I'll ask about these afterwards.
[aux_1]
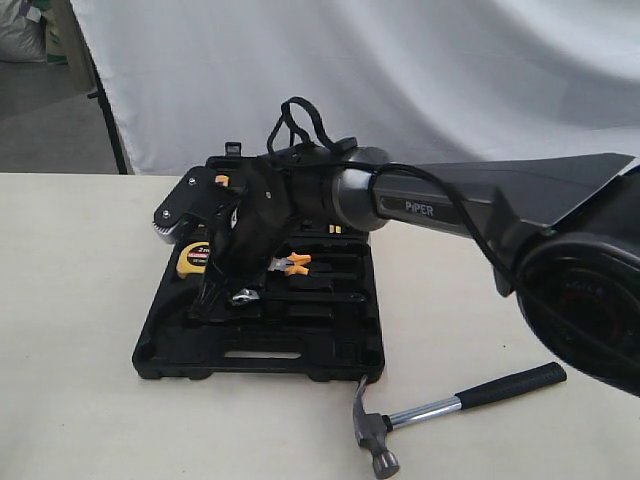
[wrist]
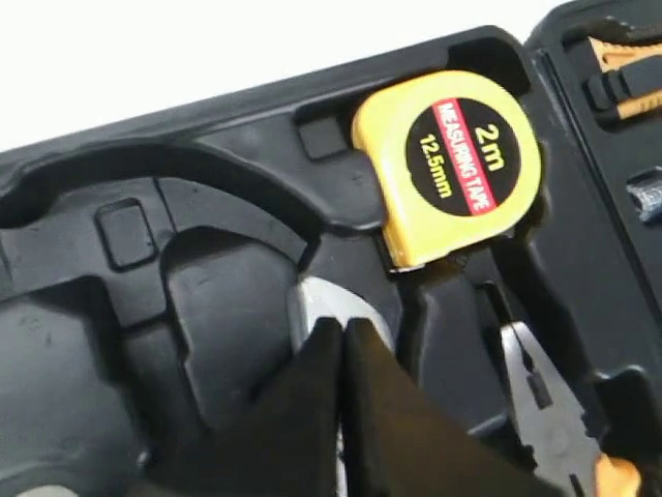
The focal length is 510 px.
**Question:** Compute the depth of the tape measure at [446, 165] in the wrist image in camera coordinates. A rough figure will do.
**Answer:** 159 mm

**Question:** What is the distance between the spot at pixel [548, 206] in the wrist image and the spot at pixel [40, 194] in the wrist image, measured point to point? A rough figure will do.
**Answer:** 154 mm

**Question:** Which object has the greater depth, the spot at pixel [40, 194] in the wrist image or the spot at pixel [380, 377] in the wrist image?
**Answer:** The spot at pixel [40, 194] in the wrist image

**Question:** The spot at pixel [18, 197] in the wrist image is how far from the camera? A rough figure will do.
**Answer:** 133 mm

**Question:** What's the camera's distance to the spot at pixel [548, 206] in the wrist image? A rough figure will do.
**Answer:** 171 mm

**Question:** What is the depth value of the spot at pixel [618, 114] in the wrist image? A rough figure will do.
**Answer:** 198 mm

